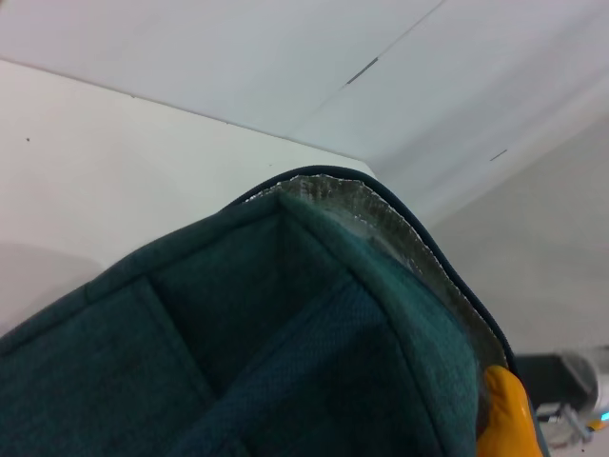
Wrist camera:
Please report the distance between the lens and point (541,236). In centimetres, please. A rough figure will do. I'd estimate 149 cm.
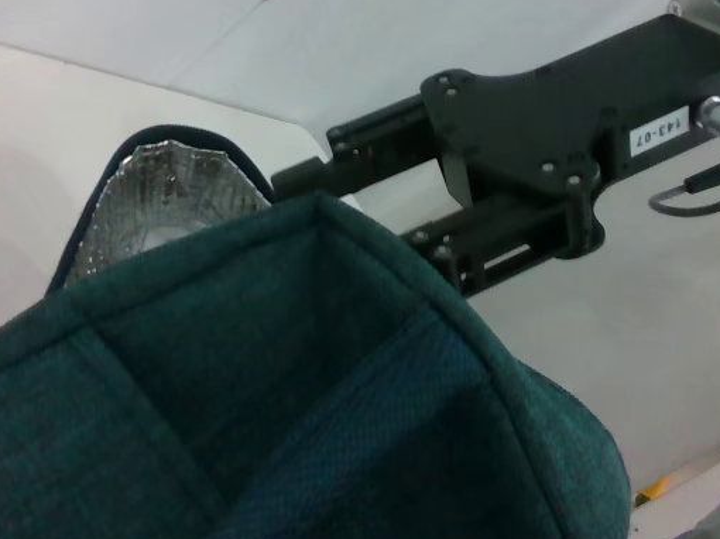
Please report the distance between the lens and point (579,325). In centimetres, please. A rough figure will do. I'd estimate 155 cm.
